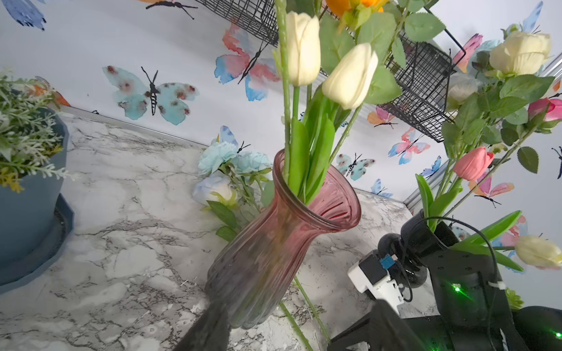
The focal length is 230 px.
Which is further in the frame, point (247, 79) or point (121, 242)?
point (247, 79)

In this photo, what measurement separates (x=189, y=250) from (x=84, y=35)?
0.357m

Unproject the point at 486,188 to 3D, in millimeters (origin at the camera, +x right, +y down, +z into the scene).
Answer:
(678, 39, 721)

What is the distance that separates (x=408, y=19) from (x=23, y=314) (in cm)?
47.1

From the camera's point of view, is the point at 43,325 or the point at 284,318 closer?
the point at 43,325

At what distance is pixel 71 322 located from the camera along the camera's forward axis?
24.3 centimetres

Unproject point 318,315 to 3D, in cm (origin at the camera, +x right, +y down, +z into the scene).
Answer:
(6.2, 21.4, 37.4)

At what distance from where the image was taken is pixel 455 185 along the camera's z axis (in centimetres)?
32.6

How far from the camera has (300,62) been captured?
163mm

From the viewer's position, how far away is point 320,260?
18.00 inches

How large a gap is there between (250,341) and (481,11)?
755 millimetres

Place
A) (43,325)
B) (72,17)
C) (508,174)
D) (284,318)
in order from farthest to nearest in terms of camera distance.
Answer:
(508,174) > (72,17) > (284,318) > (43,325)

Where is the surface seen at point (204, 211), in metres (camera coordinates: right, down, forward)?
(-0.130, 0.058, 0.407)

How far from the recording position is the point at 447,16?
1.568 feet

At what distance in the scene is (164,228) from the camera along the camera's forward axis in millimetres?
355

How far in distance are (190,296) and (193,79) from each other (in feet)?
1.180

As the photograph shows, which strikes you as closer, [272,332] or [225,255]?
[225,255]

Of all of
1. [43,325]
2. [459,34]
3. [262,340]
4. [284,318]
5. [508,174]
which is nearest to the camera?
[43,325]

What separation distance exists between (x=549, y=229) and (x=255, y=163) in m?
0.809

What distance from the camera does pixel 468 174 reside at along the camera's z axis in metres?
0.300

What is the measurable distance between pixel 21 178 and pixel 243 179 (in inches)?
10.63

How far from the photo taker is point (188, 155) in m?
0.483

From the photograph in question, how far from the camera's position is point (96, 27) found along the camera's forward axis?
0.384 m
